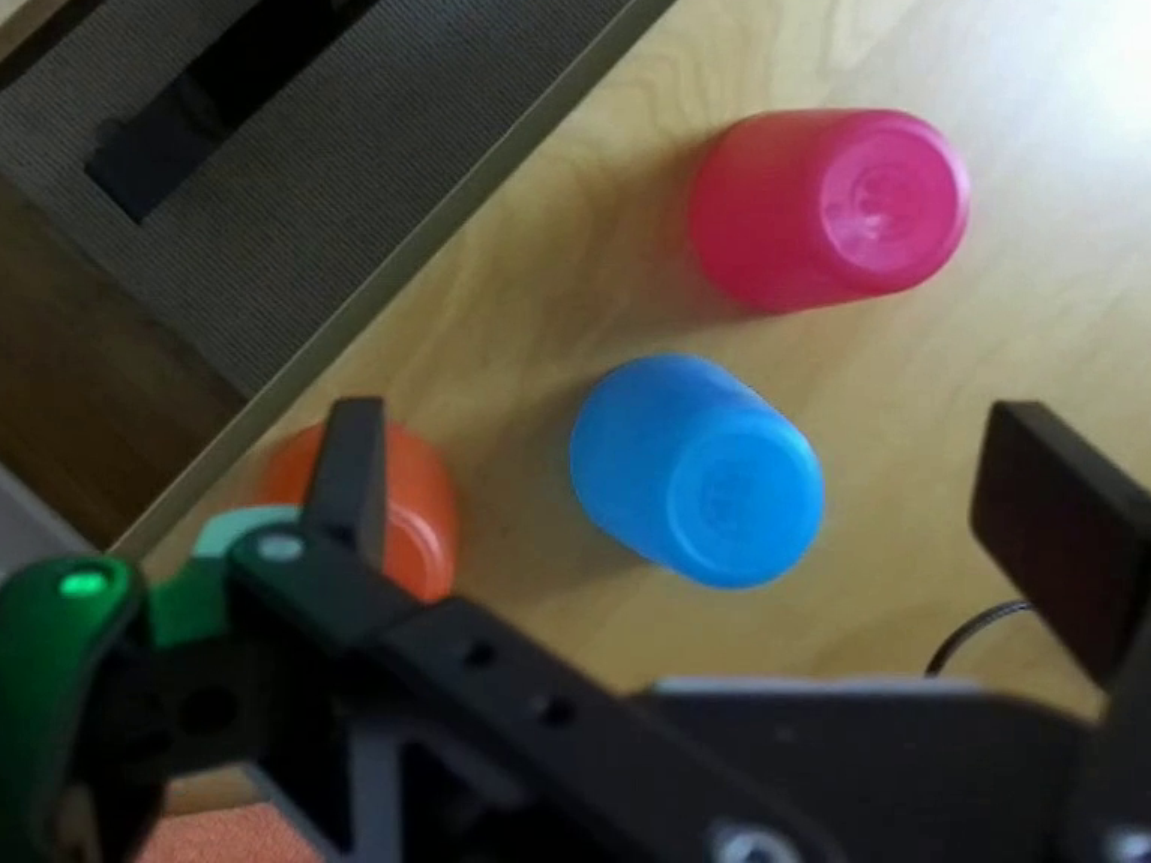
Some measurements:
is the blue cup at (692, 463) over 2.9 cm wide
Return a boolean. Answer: True
